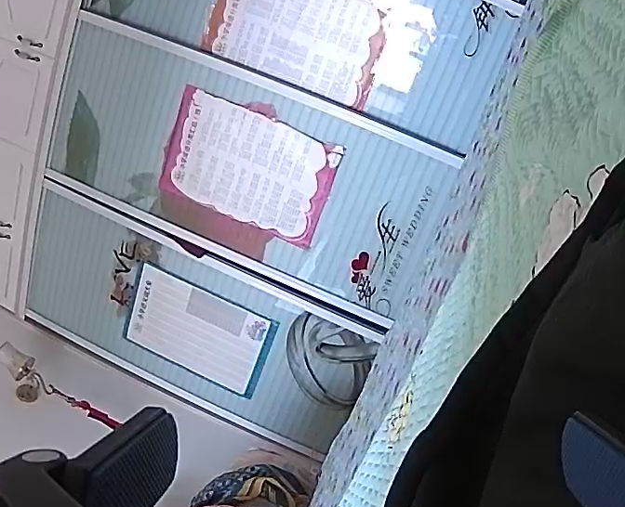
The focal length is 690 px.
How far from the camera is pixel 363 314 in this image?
2.63 m

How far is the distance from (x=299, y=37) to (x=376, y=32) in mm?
265

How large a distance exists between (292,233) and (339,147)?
1.246 ft

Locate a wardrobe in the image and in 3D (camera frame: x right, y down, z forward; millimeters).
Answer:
[233, 113], at (-286, -501, 2460)

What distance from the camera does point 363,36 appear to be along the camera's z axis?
2.25 metres

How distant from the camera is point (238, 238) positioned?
2.64 metres

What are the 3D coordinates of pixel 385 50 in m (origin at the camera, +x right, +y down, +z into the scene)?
(0.237, -0.679, 2.250)

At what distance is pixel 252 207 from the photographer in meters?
2.58

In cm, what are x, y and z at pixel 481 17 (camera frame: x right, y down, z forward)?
(53.8, -77.2, 212.4)

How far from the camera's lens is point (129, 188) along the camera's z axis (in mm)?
2676

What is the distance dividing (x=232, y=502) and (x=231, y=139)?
51.22 inches

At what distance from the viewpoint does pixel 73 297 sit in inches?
116.51

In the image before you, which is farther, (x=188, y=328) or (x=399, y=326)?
(x=188, y=328)

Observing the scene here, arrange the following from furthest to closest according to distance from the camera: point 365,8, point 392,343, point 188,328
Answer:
1. point 188,328
2. point 365,8
3. point 392,343

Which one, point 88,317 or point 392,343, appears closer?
point 392,343

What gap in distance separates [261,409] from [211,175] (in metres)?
1.04

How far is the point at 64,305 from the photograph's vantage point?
299.1 cm

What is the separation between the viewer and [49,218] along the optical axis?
2830 mm
